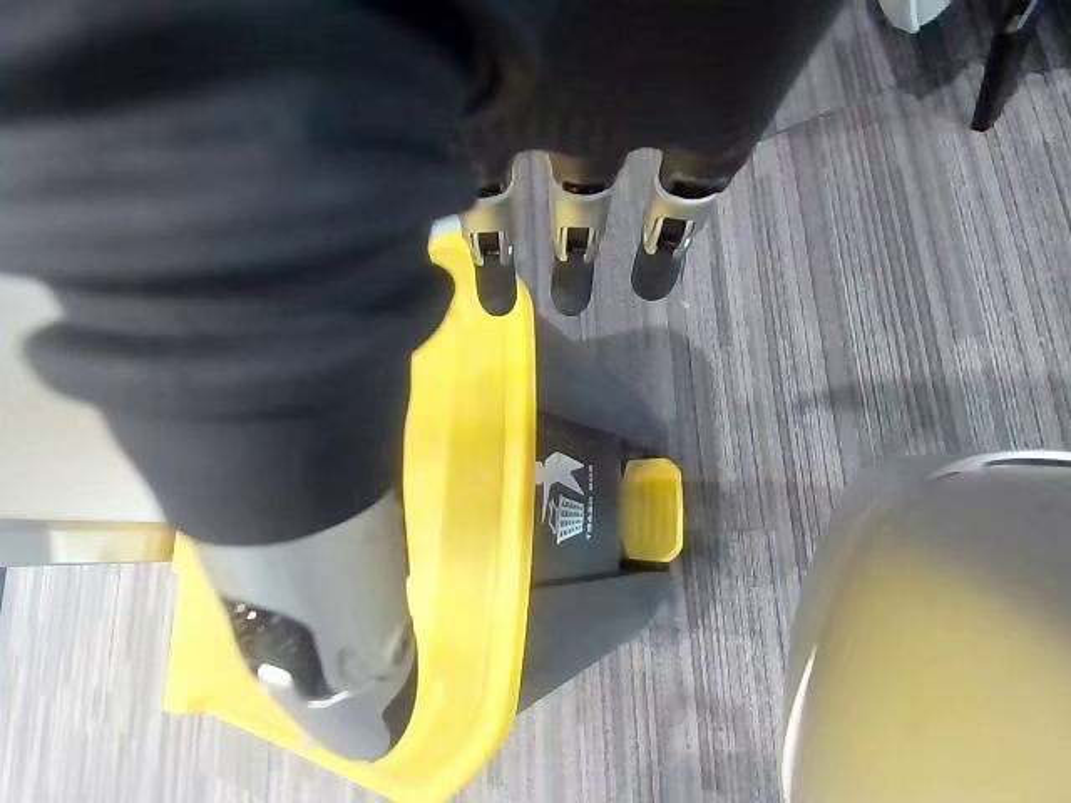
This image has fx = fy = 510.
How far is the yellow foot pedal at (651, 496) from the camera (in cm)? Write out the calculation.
Real span ≈ 12.0 cm
Edge pixels: (651, 459), (651, 561)
Span in the image = 561 − 459 = 102 px
Depth = focal length × real span / span in the image = 510 × 12.0 / 102 = 60.0 cm
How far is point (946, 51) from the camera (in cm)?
55.3
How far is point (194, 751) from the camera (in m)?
1.120
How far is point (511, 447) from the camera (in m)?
0.282
